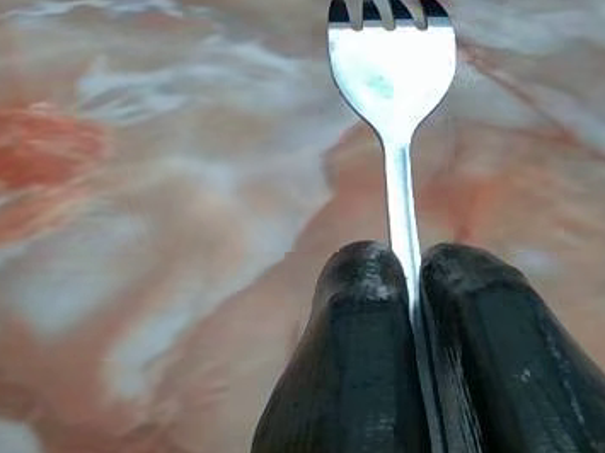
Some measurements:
What distance is the silver metal fork at pixel 391,72 from the camera at (m)? Digits only.
Answer: 0.130
How much further from the camera does the spot at pixel 130,106 appear to be than the spot at pixel 350,80 (m)? Digits only.
Answer: 0.107
How far off is the spot at pixel 322,240 from whoever took this picture (m)? Digits only.
Answer: 0.193
Tell me the distance from the viewpoint to the spot at pixel 23,22. In m, please. Digits only.
Answer: 0.278
